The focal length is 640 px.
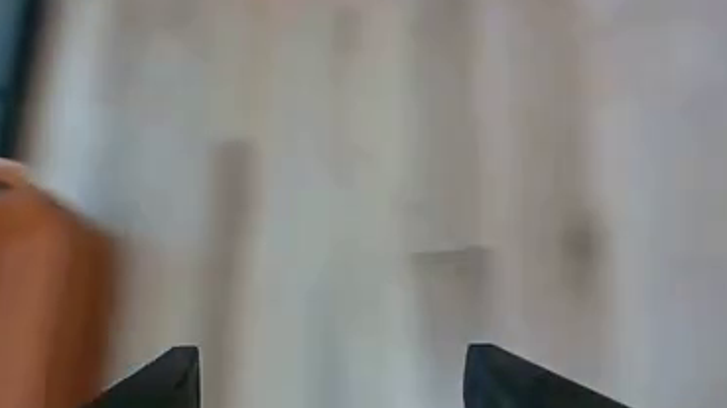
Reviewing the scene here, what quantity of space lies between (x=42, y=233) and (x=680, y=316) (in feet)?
1.214

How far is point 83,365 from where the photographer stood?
34.8 centimetres

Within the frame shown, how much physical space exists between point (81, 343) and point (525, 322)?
24.4 centimetres

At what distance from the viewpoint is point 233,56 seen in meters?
0.407

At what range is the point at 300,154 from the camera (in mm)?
356

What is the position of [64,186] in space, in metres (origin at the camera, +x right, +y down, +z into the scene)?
(-0.213, -0.014, 0.433)

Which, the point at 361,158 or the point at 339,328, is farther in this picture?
the point at 361,158

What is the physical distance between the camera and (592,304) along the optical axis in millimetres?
267

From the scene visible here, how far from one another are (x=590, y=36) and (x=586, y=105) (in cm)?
3.5

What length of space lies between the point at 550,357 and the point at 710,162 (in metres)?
0.097

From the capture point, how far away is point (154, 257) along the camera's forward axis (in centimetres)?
37.3

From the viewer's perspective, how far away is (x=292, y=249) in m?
0.334

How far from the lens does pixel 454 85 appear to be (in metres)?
0.333

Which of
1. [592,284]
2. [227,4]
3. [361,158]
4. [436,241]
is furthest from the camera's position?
[227,4]

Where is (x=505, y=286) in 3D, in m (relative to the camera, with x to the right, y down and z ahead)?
(0.060, 0.036, 0.283)

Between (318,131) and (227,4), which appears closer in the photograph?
(318,131)

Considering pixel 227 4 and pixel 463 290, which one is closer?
pixel 463 290

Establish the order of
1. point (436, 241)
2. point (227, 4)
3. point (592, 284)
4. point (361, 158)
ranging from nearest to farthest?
1. point (592, 284)
2. point (436, 241)
3. point (361, 158)
4. point (227, 4)

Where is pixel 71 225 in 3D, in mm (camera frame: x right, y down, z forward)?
(-170, 12, 353)

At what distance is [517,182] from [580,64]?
6.1 cm

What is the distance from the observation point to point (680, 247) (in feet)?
0.861

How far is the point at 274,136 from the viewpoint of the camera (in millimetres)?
368

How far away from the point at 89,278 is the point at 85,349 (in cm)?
4.3
